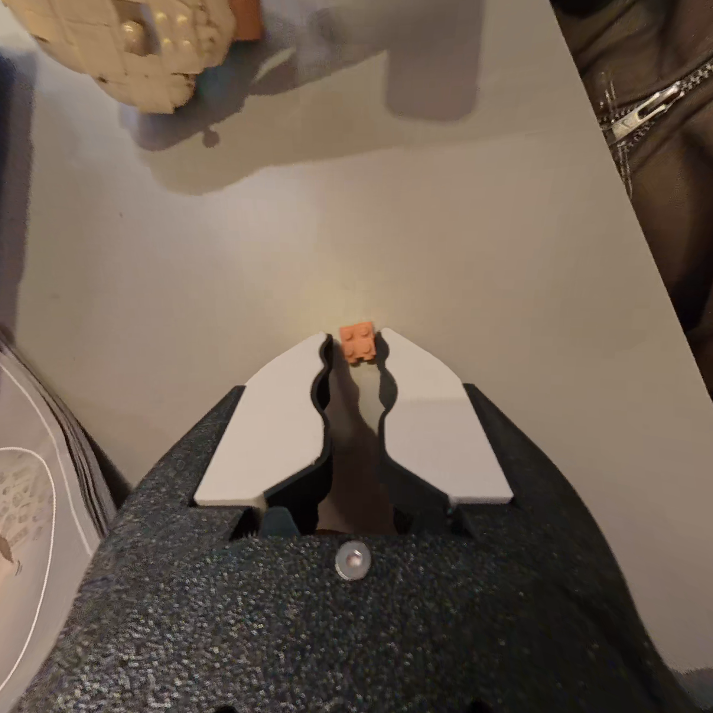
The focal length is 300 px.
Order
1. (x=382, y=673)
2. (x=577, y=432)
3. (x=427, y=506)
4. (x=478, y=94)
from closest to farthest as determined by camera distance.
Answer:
1. (x=382, y=673)
2. (x=427, y=506)
3. (x=577, y=432)
4. (x=478, y=94)

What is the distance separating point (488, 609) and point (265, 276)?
15.3 cm

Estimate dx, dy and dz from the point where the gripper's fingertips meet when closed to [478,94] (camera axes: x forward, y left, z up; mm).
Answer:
(11, -64, 126)

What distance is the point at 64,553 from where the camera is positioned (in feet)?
0.403

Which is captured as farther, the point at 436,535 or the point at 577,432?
the point at 577,432

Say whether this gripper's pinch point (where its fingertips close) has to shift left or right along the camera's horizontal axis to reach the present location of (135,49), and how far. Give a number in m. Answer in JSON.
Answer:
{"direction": "left", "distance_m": 0.100}

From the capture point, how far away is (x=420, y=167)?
15.4 centimetres

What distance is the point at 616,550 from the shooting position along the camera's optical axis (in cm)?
12.6

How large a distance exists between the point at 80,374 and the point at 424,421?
185mm

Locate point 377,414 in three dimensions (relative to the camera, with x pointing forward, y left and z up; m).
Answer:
(0.143, -0.010, -0.028)

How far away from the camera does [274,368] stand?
0.102 metres

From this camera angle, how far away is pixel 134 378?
0.517ft

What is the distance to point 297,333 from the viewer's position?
5.96 inches

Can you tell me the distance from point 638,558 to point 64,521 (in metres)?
0.243

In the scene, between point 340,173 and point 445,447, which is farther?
point 340,173

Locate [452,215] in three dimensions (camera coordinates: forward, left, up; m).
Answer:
(0.150, -0.048, 0.070)

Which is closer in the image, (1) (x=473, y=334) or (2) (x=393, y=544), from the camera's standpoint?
(2) (x=393, y=544)

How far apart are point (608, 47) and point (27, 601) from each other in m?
0.374

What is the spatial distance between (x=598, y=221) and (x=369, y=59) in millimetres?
148

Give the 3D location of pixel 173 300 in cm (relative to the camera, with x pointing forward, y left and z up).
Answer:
(16.0, 9.8, 3.0)

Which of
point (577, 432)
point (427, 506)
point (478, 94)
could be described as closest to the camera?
point (427, 506)

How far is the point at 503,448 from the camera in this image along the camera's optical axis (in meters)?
0.073

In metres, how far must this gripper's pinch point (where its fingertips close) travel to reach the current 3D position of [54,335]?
0.167

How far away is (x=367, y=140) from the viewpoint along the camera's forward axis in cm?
15.9

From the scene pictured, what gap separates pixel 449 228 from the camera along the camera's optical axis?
149 millimetres

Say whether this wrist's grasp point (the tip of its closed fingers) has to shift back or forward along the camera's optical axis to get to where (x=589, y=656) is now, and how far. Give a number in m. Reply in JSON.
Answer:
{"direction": "back", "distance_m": 0.104}

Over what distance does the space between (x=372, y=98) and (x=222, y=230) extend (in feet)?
0.352
